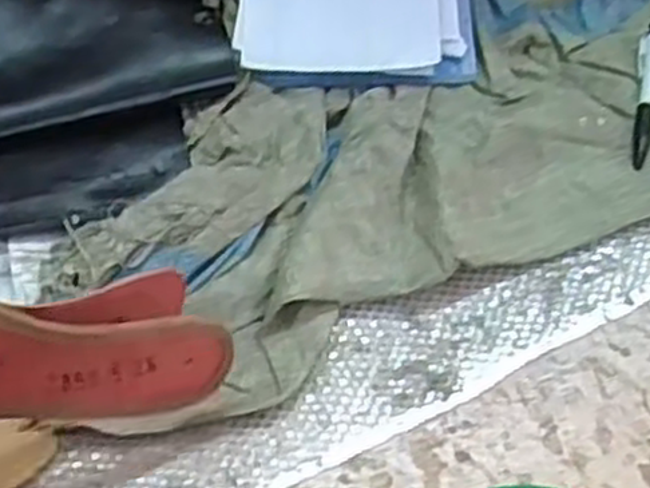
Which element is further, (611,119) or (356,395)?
(611,119)

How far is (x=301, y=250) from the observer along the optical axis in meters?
0.555

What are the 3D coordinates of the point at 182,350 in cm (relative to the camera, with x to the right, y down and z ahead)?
(-6.8, 5.1, 47.4)

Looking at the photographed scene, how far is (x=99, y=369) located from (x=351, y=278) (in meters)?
0.157

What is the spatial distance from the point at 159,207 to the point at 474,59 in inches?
9.81

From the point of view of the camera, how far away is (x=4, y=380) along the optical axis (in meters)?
0.441

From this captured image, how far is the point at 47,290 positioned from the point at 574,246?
0.304 m

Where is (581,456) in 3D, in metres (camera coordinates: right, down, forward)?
(0.126, 0.105, 0.515)

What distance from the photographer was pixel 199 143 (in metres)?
0.614

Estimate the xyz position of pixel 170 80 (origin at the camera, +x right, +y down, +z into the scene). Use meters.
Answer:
(-0.096, -0.102, 0.616)

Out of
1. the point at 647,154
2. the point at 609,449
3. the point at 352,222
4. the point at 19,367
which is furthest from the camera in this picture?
the point at 647,154

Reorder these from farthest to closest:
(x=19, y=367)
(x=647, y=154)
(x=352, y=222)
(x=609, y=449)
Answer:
1. (x=647, y=154)
2. (x=352, y=222)
3. (x=609, y=449)
4. (x=19, y=367)

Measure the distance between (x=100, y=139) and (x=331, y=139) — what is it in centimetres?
14.2

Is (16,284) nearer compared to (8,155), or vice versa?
(16,284)

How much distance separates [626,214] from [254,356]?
243 mm

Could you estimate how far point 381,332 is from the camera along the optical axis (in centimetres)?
55.8

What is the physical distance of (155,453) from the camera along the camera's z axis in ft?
1.633

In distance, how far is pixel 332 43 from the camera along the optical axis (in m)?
0.672

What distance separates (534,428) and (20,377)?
25.7 cm

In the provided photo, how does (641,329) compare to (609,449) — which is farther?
(641,329)

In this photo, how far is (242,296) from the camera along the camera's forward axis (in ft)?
1.781

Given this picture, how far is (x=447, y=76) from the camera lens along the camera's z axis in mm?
665

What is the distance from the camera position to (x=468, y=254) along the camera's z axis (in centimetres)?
56.7
